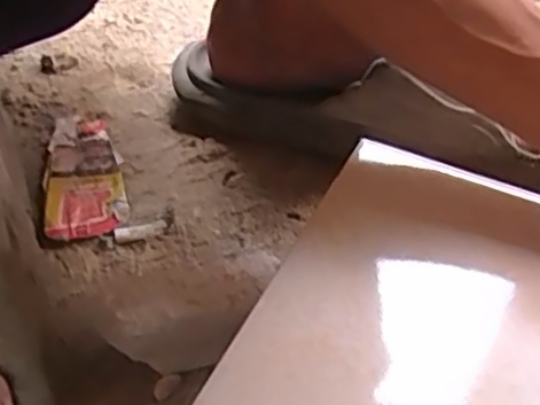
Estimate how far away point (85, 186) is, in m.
0.501
